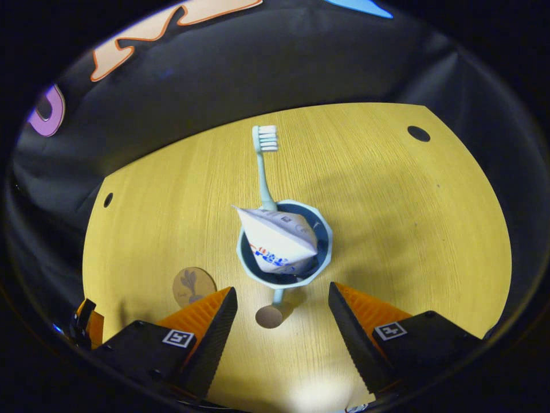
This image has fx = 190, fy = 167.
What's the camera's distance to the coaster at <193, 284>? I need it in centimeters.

22.4

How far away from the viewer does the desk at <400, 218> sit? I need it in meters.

0.216

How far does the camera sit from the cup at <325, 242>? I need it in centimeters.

13.5

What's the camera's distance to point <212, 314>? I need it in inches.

3.6

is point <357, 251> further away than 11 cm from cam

yes

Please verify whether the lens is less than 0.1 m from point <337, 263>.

no

